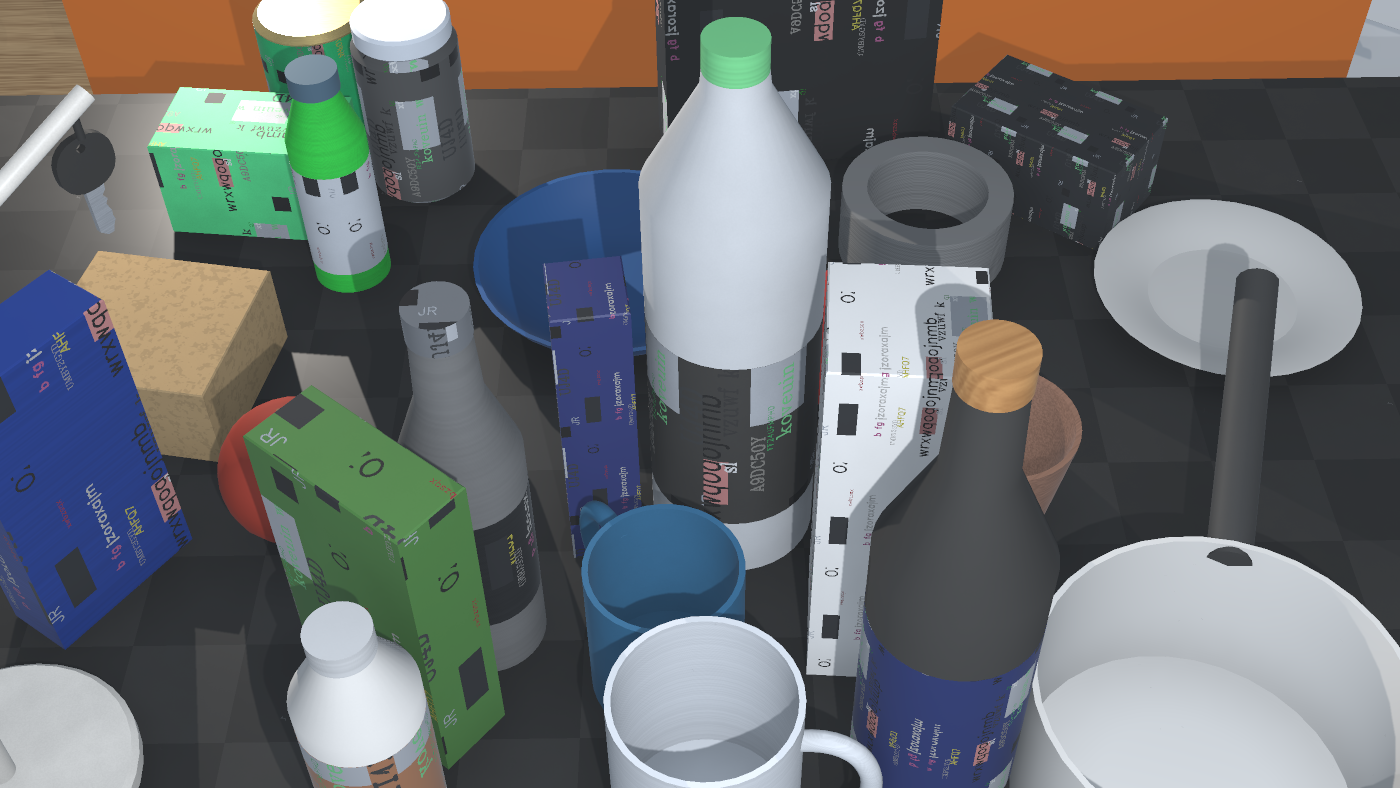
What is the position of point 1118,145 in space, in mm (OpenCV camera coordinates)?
(263, -156, 1040)

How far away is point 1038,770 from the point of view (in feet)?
2.41

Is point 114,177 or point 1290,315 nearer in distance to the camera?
point 1290,315

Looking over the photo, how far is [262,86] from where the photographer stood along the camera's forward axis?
4.809 ft

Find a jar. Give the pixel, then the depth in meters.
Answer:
(412, 98), 1.039 meters

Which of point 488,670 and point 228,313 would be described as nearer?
point 488,670

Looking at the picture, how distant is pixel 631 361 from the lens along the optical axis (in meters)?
0.80

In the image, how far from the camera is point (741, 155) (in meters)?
0.71

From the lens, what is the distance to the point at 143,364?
0.93 m

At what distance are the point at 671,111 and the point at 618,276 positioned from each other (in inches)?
12.74

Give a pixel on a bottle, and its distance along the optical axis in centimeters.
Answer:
(360, 706), 69.6 centimeters

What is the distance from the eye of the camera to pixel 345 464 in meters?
0.71

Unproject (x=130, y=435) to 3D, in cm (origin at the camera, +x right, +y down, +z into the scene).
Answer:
(-28.7, 2.1, 83.4)

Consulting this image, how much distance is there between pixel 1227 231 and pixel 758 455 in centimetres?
41.4

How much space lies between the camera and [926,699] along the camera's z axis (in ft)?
2.23

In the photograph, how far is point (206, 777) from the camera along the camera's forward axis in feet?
2.65

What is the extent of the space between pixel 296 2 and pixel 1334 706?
754 millimetres

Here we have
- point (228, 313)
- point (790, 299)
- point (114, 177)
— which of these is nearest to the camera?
point (790, 299)

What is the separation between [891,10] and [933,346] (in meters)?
0.42
